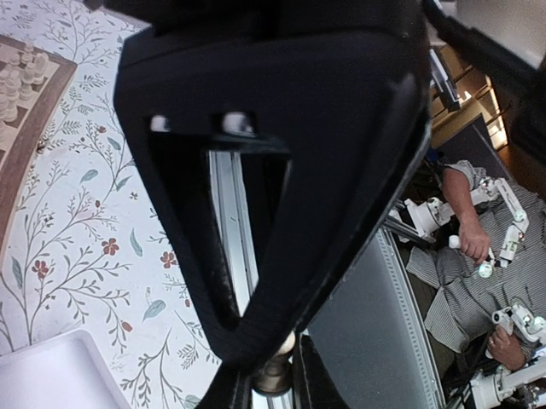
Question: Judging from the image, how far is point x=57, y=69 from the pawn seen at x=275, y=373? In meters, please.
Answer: Looks like 0.393 m.

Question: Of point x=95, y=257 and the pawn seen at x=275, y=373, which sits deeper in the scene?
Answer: That's point x=95, y=257.

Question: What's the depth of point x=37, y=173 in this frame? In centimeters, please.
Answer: About 22.4 cm from the camera.

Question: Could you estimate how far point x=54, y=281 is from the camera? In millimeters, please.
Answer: Depth: 193 mm.

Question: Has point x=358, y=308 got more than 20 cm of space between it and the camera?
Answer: yep

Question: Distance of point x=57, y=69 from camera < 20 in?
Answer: yep

